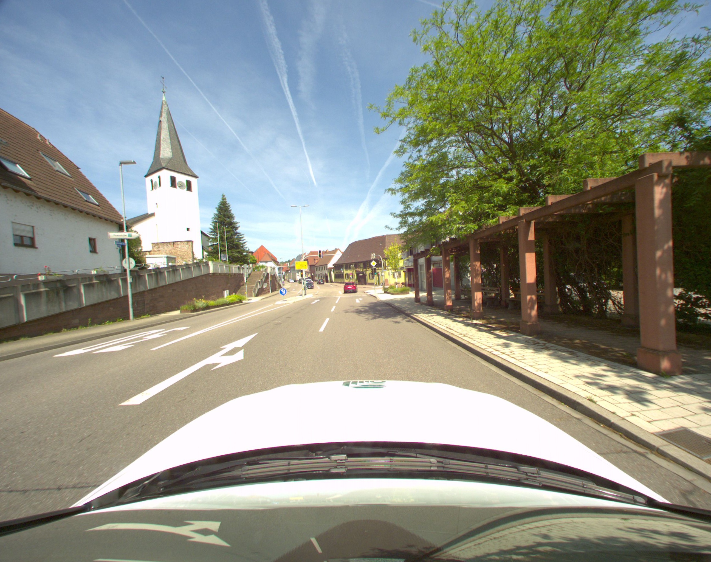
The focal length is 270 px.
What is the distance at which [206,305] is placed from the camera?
19.5 metres

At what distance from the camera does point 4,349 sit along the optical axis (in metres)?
7.25

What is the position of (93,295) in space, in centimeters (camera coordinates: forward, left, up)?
(1203, 1205, -72)

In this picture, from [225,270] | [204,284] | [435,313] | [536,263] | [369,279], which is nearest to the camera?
[536,263]

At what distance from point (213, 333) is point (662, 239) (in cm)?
1174

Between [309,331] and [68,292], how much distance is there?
10530mm

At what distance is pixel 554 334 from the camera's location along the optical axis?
6.14m

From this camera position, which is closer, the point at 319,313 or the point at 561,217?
the point at 561,217

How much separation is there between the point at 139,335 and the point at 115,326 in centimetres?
425

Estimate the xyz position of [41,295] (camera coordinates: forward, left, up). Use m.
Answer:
(9.52, 11.41, -0.55)

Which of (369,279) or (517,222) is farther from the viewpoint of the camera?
(369,279)

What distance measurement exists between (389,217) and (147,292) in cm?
1597

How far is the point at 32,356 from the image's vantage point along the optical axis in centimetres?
675

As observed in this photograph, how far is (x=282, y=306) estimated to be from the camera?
1844cm

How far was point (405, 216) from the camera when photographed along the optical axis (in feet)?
34.0

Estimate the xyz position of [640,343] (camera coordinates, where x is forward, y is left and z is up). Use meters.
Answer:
(5.07, -5.34, -1.20)

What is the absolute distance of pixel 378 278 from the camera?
64.3m

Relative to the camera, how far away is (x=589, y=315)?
818 centimetres

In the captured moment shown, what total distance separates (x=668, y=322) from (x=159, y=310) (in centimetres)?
2386

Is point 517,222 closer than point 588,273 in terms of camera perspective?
Yes

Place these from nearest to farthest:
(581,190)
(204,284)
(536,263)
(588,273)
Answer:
(581,190), (588,273), (536,263), (204,284)

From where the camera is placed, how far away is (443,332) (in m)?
7.45

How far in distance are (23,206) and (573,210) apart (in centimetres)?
2347
